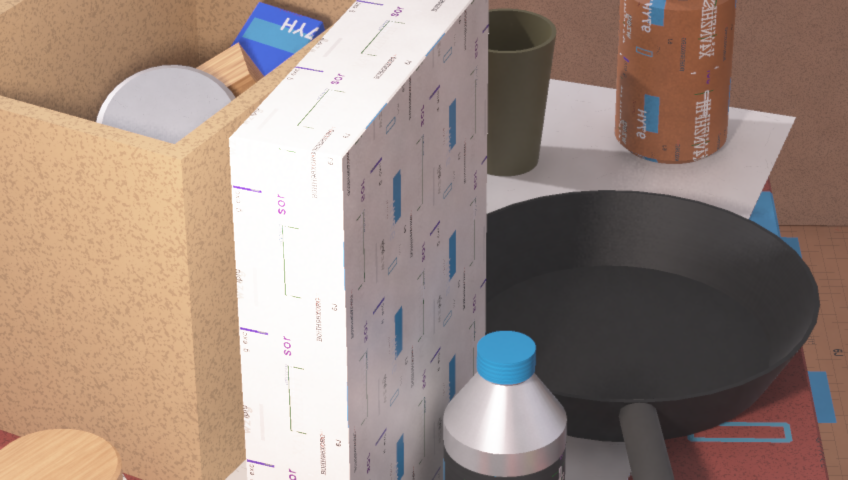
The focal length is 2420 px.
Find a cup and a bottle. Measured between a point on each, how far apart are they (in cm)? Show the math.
Cup: at (517, 88), depth ≈ 163.1 cm
Bottle: at (504, 418), depth ≈ 122.8 cm
Gap in the image plane ≈ 19.4 cm
Depth gap = 163.1 - 122.8 = 40.3 cm
Distance = sqrt(gap in the image plane^2 + depth gap^2) = sqrt(19.4^2 + 40.3^2) = 44.7 cm
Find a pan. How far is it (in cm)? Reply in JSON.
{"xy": [646, 311], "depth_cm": 151.9}
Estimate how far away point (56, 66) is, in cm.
145.7
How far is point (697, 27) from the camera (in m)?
1.628
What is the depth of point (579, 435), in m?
1.407
